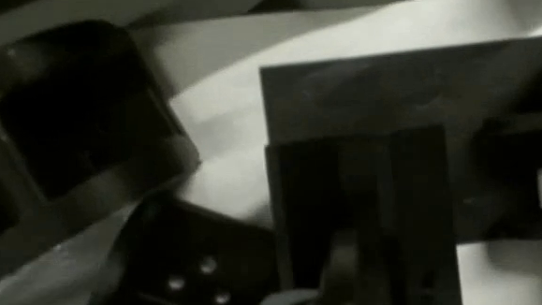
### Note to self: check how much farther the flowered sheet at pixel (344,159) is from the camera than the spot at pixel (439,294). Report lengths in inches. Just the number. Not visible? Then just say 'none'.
none

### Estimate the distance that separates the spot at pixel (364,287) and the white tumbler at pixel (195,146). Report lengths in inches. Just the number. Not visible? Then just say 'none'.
none

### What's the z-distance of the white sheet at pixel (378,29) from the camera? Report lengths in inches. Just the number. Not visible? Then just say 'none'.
8.3

